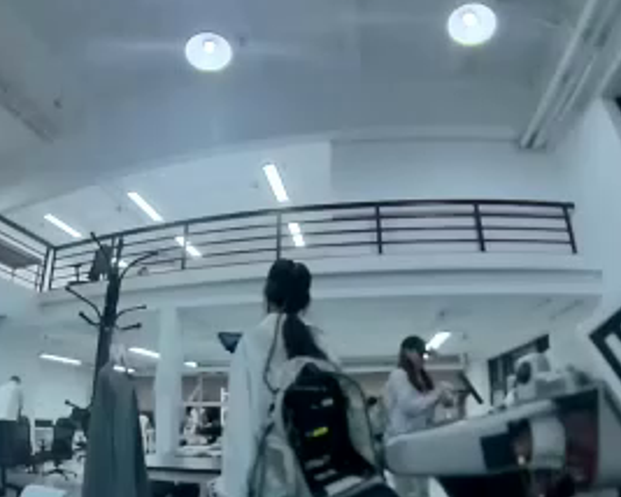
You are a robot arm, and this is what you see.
Query: hey which is further back, the surface at (8, 186) or the surface at (443, 207)
A. the surface at (8, 186)
B. the surface at (443, 207)
Result: A
Query: Which is nearest the camera out of the surface at (529, 461) and the surface at (301, 70)?
A. the surface at (301, 70)
B. the surface at (529, 461)
Result: B
Query: which one closer to camera, the surface at (310, 212) or the surface at (189, 173)?
A. the surface at (189, 173)
B. the surface at (310, 212)
Result: B
Query: Find the distance between the surface at (545, 133) and the camera.
A. 6.55 metres
B. 2.71 metres
C. 10.17 metres
D. 4.21 metres
Result: D
Query: Say how far the surface at (545, 133) is from the surface at (529, 461).
A. 5.23 metres
B. 3.19 metres
Result: A
Query: The surface at (189, 173) to the surface at (301, 70), how far?
A. 1.16 metres
B. 2.30 metres
C. 0.58 metres
D. 4.55 metres
Result: B
Query: How far off is the surface at (443, 207) from the surface at (310, 212)?
A. 1.58 metres
B. 2.55 metres
Result: A
